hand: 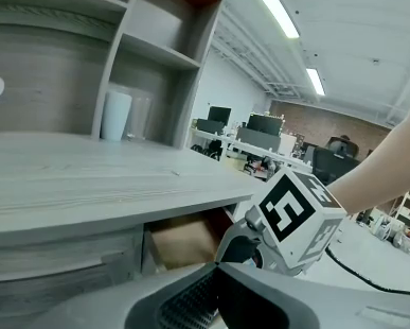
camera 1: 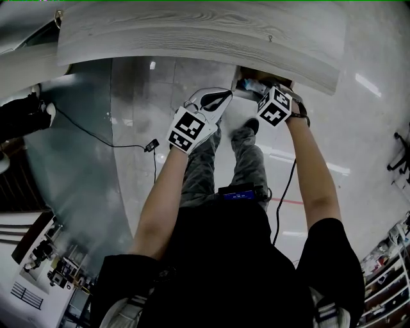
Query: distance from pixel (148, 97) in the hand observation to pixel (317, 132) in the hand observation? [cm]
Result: 483.9
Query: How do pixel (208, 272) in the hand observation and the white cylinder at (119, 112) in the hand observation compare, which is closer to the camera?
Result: pixel (208, 272) in the hand observation
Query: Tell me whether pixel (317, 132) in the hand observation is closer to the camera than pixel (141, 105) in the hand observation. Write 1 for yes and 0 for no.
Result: 0
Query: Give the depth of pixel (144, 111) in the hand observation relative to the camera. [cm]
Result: 46.0
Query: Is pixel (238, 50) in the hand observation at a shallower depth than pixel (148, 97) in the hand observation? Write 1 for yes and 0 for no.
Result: 0
